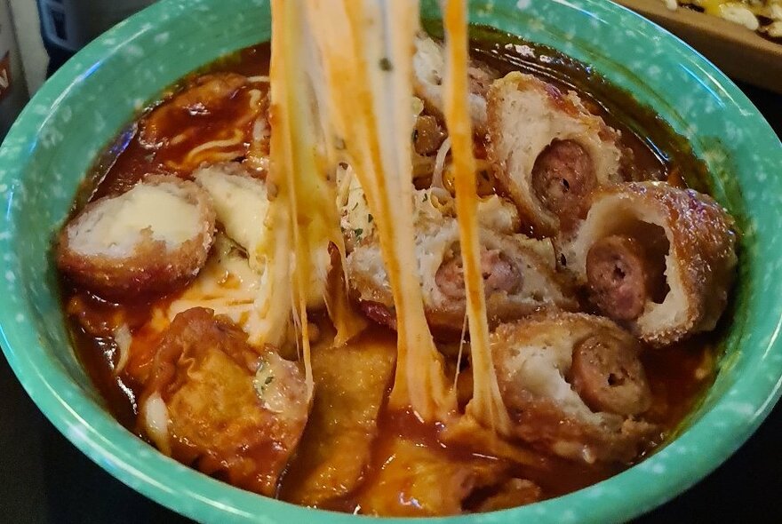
1. What's the depth of point <356, 378> in this frame? Use a full sentence.
From where the picture was taken, point <356, 378> is about 0.336 meters away.
2. What is the depth value of the sauce-coated food piece seen at <223, 401>? Use a full sentence.
The range from the camera to the sauce-coated food piece seen at <223, 401> is 0.321 meters.
3. What's the distance to the fried sausage roll seen at <445, 273> from the camera position? Use a full sentence.
From where the picture was taken, the fried sausage roll seen at <445, 273> is about 0.346 meters away.
4. the depth at point <231, 188>? Use a full sentence.
The distance from the camera to point <231, 188> comes out to 0.375 meters.
